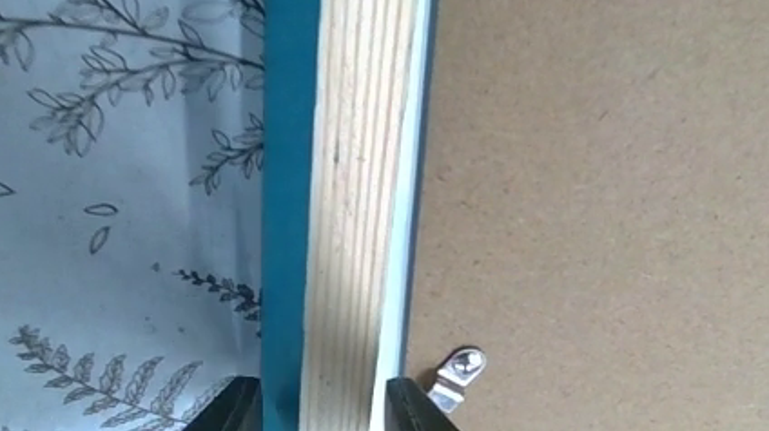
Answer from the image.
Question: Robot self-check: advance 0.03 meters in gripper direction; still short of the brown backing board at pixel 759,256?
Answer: yes

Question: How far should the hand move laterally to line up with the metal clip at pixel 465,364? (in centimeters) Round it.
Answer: right 3 centimeters

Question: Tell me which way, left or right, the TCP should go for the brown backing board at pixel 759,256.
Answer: right

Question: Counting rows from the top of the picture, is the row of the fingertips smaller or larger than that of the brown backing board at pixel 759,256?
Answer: larger

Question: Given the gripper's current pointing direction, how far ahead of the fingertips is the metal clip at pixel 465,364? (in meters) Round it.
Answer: 0.02 meters

